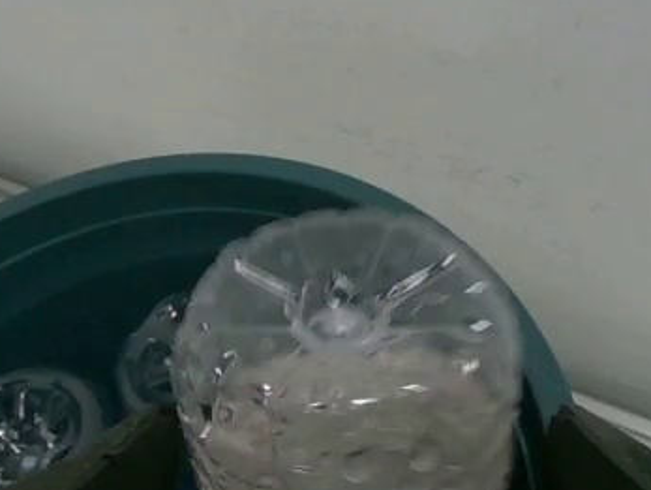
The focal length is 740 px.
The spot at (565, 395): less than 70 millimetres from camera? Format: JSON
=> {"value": false}
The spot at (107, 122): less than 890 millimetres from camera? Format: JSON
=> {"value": true}
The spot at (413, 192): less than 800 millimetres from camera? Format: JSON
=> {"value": true}
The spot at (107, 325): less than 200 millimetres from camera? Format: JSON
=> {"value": false}
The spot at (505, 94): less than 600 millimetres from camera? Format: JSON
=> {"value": true}
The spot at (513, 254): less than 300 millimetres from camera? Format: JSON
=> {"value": false}
